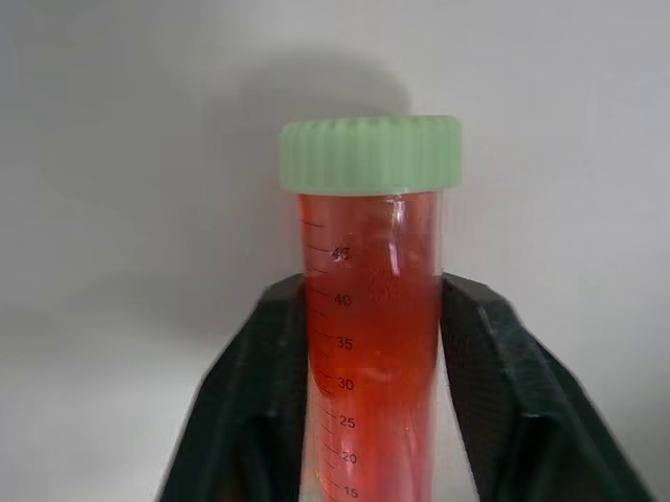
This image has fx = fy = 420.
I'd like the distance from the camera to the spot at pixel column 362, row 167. 7.7 cm
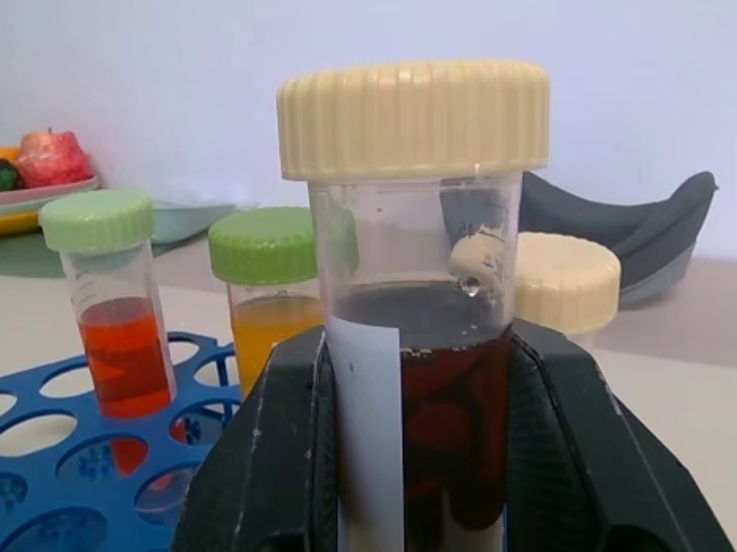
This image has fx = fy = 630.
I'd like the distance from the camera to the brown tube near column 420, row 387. 7.3 cm
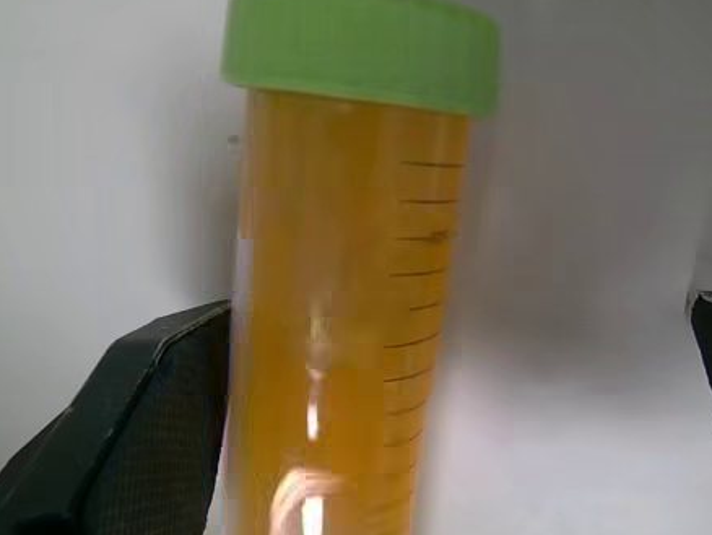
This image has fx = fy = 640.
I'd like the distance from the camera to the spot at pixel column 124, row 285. 11.0 cm
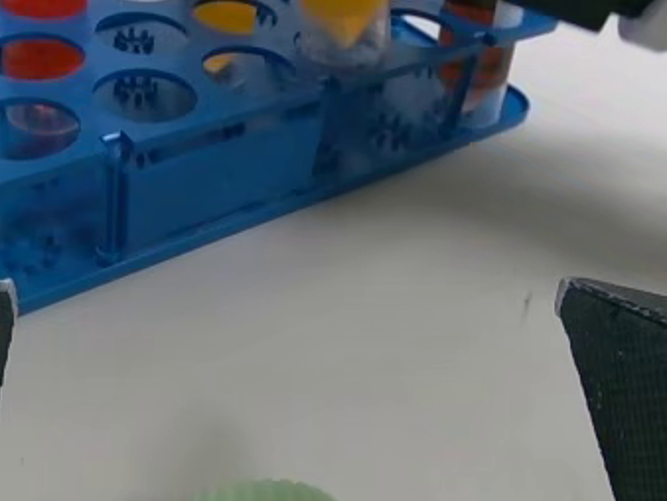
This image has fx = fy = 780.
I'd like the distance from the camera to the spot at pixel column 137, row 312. 20.3 cm
